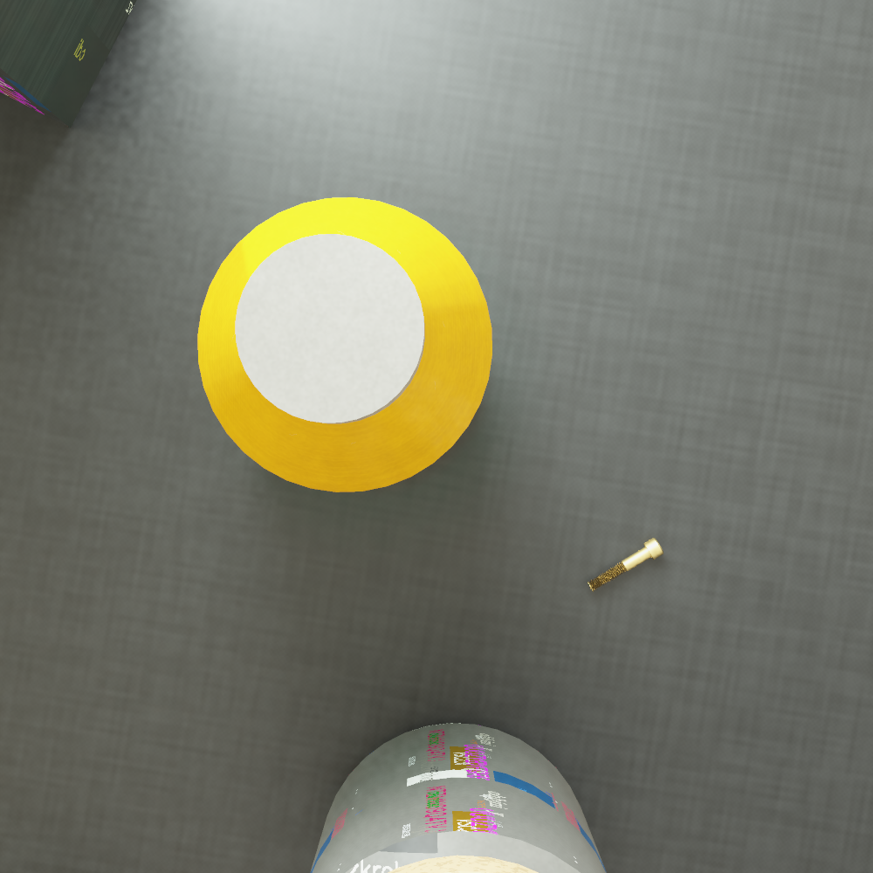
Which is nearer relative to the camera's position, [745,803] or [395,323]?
[395,323]

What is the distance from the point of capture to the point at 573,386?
42.9cm

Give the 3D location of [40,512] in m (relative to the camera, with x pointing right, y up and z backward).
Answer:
(-0.097, -0.018, -0.429)

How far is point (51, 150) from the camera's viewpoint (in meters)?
0.43

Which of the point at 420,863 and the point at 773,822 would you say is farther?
the point at 773,822

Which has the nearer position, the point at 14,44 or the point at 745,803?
the point at 14,44

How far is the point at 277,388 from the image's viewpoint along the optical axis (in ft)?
0.91

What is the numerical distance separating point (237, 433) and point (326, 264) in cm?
5.3

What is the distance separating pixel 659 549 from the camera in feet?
1.39

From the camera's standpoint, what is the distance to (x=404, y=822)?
31.9 cm

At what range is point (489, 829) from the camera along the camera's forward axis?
0.31m

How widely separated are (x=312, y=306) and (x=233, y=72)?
16.8 cm

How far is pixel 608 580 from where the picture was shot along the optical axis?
1.396 feet

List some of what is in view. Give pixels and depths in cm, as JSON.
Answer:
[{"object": "bottle", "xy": [345, 344], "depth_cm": 27.8}]

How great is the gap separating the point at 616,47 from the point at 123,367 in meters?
0.14

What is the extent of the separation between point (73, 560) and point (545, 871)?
172 millimetres

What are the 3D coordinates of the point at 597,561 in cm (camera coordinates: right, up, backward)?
(3.9, -3.1, -42.8)

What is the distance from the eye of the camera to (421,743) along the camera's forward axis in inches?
15.74
